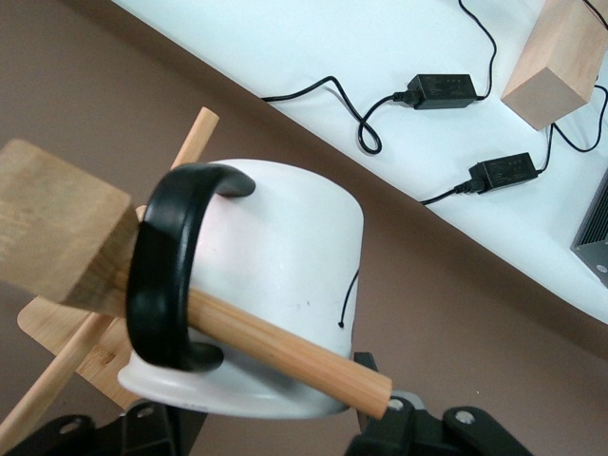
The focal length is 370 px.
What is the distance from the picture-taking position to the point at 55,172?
7.1 centimetres

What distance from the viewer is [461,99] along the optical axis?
0.567m

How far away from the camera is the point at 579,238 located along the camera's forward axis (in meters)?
0.620

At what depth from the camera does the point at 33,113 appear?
383 millimetres

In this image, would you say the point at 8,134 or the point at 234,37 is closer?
the point at 8,134

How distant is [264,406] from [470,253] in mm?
488

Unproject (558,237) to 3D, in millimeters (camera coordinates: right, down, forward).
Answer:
(419, 10, 609)

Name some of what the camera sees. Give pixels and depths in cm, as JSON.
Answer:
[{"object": "wooden rack peg", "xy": [285, 352], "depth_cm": 8.9}, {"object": "wooden block", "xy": [560, 57], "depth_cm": 57.4}]

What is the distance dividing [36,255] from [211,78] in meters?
0.445

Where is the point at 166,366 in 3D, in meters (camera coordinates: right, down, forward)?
(-0.033, 0.032, 0.086)

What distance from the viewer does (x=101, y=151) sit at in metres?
0.396

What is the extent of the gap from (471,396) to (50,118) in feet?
1.946

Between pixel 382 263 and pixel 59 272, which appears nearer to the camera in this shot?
pixel 59 272

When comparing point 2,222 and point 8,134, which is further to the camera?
point 8,134

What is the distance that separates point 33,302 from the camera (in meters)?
0.335

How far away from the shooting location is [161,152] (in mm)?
417

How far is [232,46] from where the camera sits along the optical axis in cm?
48.7

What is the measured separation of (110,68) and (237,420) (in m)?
0.415
